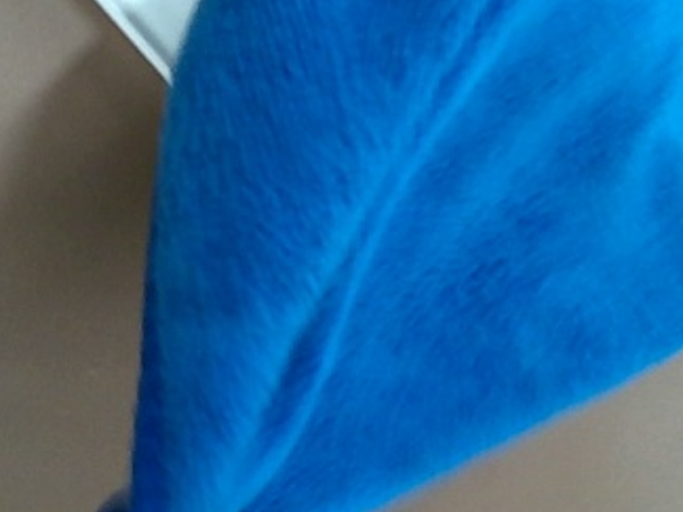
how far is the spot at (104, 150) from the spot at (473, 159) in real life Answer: approx 0.129 meters
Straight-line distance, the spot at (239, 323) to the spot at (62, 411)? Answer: That's roughly 0.151 meters.
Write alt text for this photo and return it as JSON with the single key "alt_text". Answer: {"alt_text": "A blurry close-up of soft, folded blue fabric against a brown surface, with the edge of a white object at the top left."}
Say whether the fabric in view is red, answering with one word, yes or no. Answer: No
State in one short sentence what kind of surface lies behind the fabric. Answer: The fabric is in front of a plain brown surface.
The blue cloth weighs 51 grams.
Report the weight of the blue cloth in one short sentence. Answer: The blue cloth weighs 51 grams.
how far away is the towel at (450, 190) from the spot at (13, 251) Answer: The distance is about 0.140 meters.
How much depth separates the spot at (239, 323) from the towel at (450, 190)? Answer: The towel at (450, 190) sits 0.044 meters further back.
